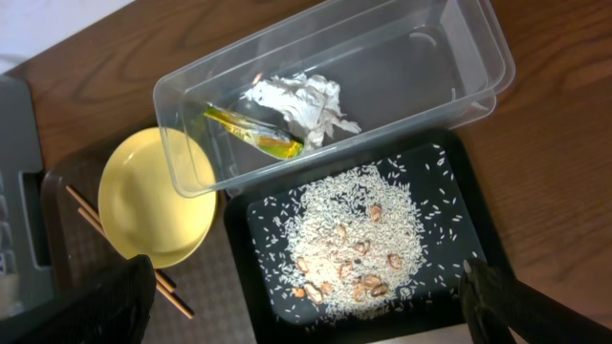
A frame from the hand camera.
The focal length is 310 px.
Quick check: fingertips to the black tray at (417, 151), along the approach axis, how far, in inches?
10 in.
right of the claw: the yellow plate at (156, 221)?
No.
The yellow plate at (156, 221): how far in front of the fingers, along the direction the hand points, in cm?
29 cm.
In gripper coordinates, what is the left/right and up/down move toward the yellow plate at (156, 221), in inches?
8 in left / 7 in down.
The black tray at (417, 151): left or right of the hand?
Right.
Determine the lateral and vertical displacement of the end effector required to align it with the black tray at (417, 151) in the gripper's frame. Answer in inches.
5 in right / 2 in down.
